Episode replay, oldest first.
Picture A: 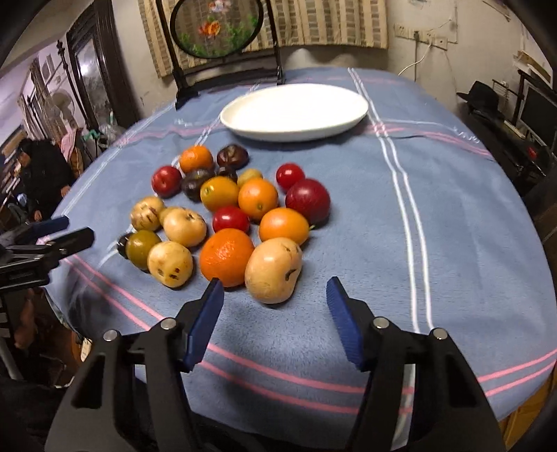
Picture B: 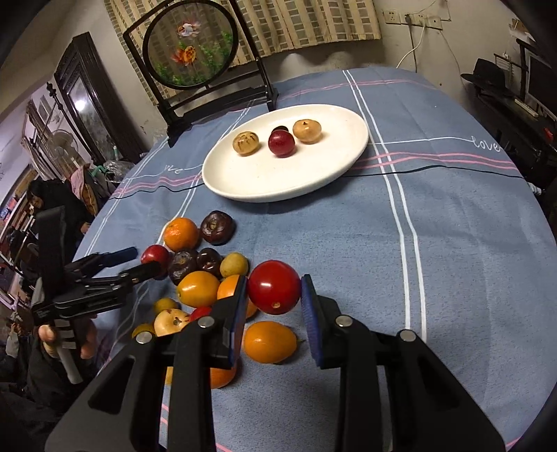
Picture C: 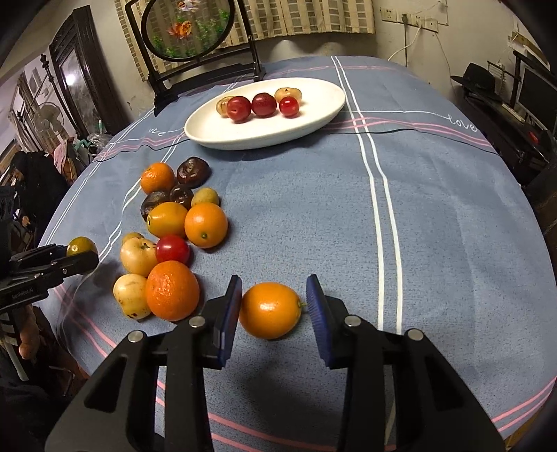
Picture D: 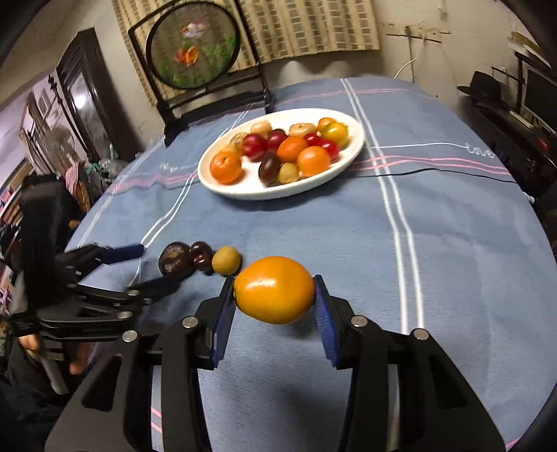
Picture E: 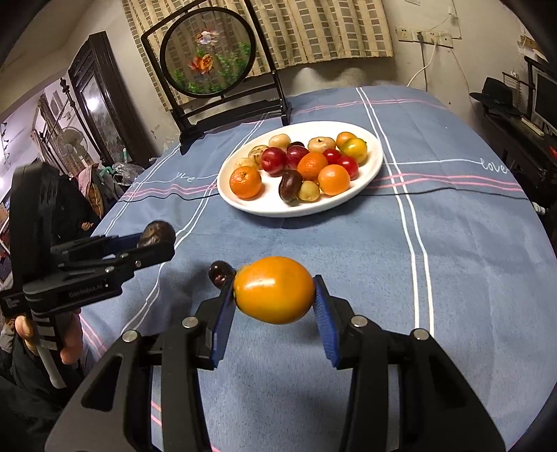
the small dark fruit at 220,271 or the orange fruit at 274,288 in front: The orange fruit
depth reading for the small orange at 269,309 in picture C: 11.0 centimeters
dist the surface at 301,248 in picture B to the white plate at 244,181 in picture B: 14.9 centimeters
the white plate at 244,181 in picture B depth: 30.3 centimeters
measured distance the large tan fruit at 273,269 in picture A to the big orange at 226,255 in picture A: 3.8 centimeters
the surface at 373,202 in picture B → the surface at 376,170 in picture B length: 5.3 centimeters
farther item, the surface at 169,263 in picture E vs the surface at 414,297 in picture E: The surface at 169,263 in picture E
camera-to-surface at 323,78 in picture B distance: 51.2 centimeters
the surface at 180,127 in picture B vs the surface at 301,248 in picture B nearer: The surface at 301,248 in picture B
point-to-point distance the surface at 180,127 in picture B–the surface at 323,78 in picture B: 48.0 centimeters
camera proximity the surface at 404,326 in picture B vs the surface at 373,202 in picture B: The surface at 404,326 in picture B
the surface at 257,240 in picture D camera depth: 22.0 centimeters
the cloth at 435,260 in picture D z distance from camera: 14.5 centimeters
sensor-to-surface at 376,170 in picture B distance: 23.4 centimeters
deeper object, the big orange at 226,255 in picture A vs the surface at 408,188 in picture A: The surface at 408,188 in picture A
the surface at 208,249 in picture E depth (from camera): 27.1 centimeters
